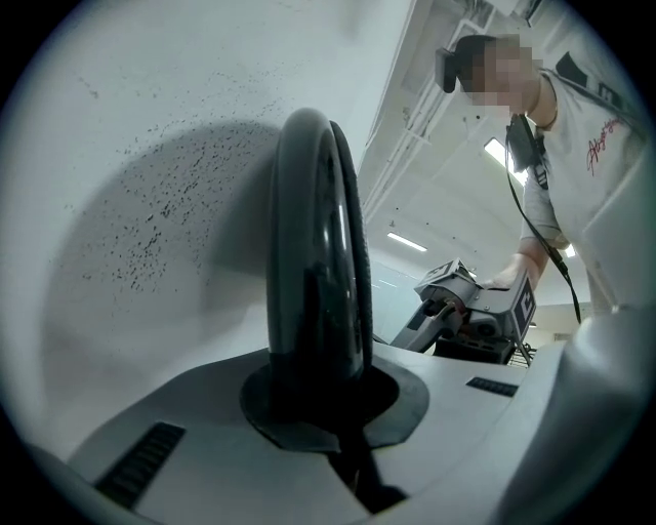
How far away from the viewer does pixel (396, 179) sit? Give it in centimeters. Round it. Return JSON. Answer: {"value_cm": 207}
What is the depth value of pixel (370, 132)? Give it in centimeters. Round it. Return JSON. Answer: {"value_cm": 108}
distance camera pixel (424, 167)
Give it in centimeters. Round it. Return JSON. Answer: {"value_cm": 255}
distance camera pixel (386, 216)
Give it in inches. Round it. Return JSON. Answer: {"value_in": 178}
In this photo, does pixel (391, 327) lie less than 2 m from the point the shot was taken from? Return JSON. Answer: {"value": false}
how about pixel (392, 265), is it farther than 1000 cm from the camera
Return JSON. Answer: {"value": false}
